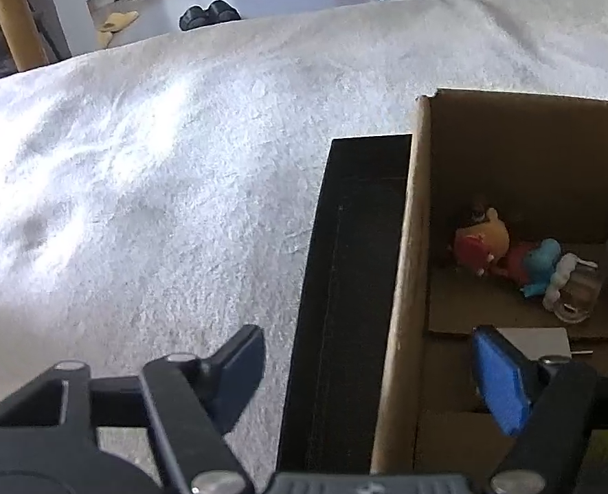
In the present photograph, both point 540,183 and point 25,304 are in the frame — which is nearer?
point 540,183

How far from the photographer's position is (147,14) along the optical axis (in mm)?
2353

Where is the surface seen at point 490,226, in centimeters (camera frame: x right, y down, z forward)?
(9.2, -1.0, 24.3)

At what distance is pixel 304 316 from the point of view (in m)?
0.242

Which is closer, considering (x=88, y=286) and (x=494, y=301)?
(x=494, y=301)

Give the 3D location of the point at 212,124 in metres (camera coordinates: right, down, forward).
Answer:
(-0.088, -0.114, 0.471)

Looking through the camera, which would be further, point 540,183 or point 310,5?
point 310,5

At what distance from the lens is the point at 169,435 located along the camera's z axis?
0.243ft

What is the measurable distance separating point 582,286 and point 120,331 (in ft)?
0.841

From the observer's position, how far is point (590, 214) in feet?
0.807

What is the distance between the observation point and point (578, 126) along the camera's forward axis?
0.216 m

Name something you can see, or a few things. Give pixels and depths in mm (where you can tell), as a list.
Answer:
- black tray (333,271): 285 mm
- cardboard box (409,271)
- white blanket (134,166): 436 mm

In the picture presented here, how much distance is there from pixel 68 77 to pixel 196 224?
1.497 ft

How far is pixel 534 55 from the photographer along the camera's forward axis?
468 millimetres

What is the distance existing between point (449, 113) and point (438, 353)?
115 mm

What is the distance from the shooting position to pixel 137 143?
469 mm

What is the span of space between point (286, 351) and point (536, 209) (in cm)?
15.2

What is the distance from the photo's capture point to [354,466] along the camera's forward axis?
208mm
